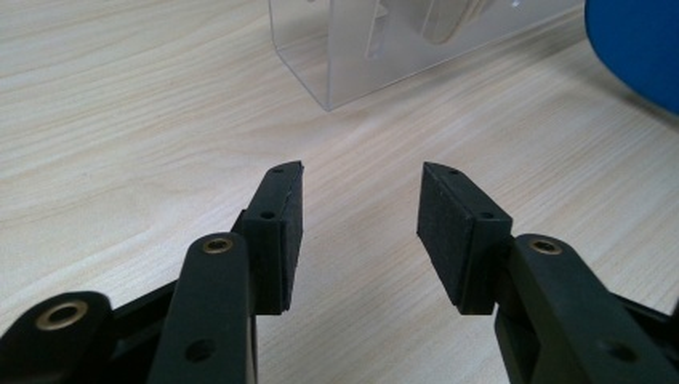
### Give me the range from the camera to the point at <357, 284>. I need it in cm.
In this image, the depth of the point at <357, 284> is roughly 15.0 centimetres.

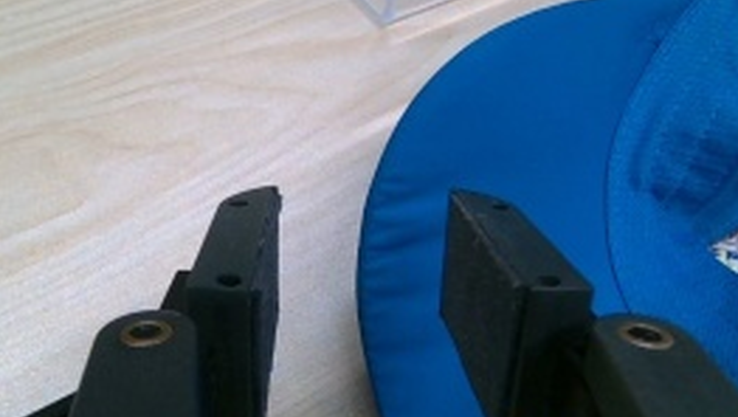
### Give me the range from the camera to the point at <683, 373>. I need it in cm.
In this image, the depth of the point at <683, 373> is roughly 6.7 centimetres.

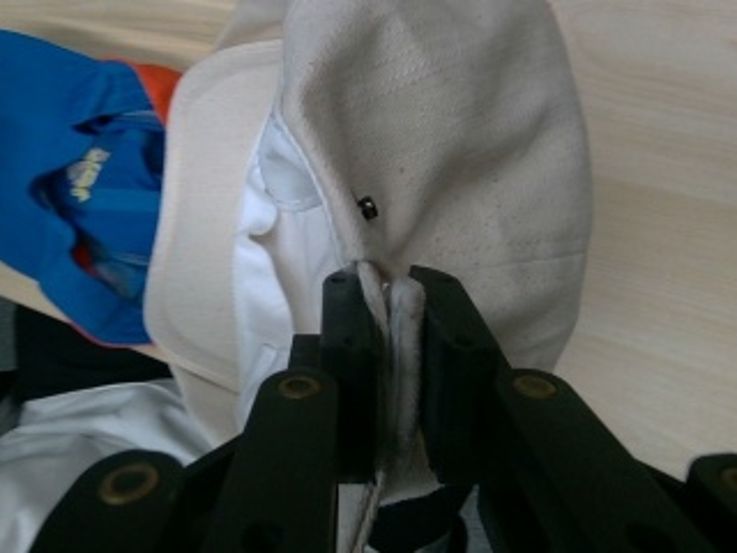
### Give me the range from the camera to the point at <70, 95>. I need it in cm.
In this image, the depth of the point at <70, 95> is roughly 31.2 centimetres.

